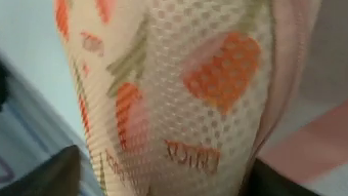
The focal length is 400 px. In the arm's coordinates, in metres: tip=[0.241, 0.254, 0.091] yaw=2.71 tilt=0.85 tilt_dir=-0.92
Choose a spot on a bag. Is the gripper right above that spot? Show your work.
Bag: at (161, 41)
Going straight down, the gripper lands at: (271, 67)
Gap right in the image ≈ 0.012 m (as if seen from straight overhead; perspective puts the point's pixel left of the landing spot)
Gap up in the image ≈ 0.044 m
Image right, in the arm's axes = (cos(yaw), sin(yaw)) = (cos(2.71), sin(2.71)) = (-0.908, 0.418)
Image up, in the arm's axes = (-sin(yaw), cos(yaw)) = (-0.418, -0.908)
Move = gap right × image right + gap up × image up = 0.012 × (-0.908, 0.418) + 0.044 × (-0.418, -0.908) = (-0.029, -0.035) m
Goal = tip + move = (0.241, 0.254) + (-0.029, -0.035) = (0.212, 0.219) m
Distance to move = √((-0.029)² + (-0.035)²) = 0.045 m
Lined up (within 0.02 m)? 0.045 ≥ 0.02, so no
